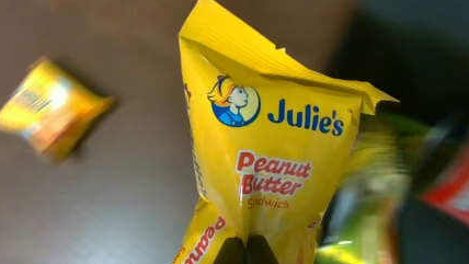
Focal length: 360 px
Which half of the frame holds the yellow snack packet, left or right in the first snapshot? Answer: left
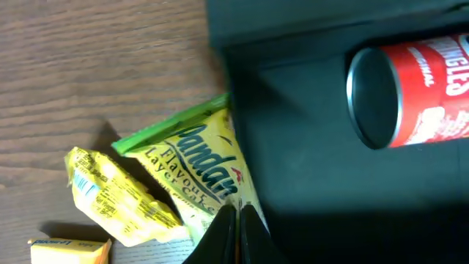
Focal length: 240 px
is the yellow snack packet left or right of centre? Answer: left
